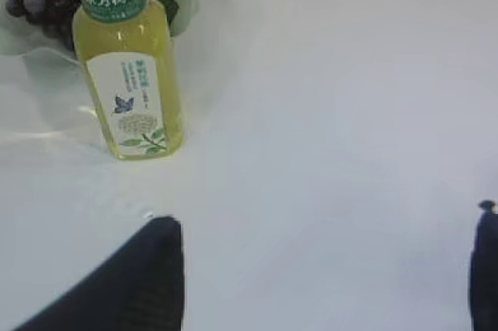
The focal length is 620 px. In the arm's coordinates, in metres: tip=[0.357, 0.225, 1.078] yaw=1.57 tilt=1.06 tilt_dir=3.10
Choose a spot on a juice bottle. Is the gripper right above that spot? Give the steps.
Juice bottle: pixel (128, 42)
Where the gripper would land: below the picture
Offset right in the picture ≈ -0.115 m
Offset up in the picture ≈ 0.239 m
Picture right, in the arm's axes = (cos(yaw), sin(yaw)) = (cos(1.57), sin(1.57)) = (0.001, 1.000)
Picture up, in the arm's axes = (-sin(yaw), cos(yaw)) = (-1.000, 0.001)
Move = offset right · picture right + offset up · picture up = -0.115 · (0.001, 1.000) + 0.239 · (-1.000, 0.001) = (-0.239, -0.115) m
Goal = tip + move = (0.357, 0.225) + (-0.239, -0.115) = (0.118, 0.110) m
Distance to move = √((-0.239)² + (-0.115)²) = 0.265 m
Lined up (within 0.02 m)? 0.265 ≥ 0.02, so no
